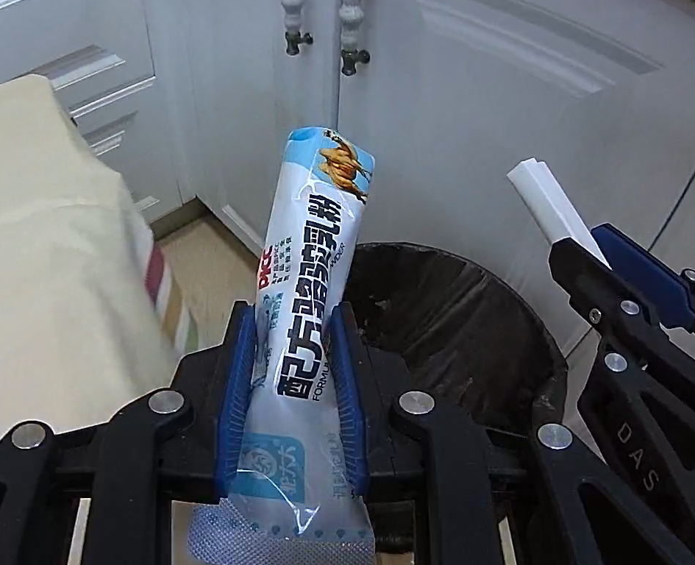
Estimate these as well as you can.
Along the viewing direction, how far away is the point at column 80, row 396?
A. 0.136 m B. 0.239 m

A

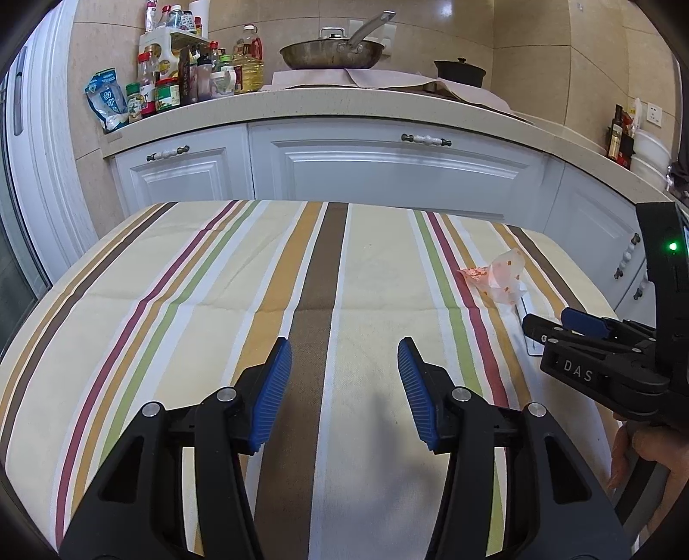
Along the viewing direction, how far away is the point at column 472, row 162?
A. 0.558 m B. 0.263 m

A

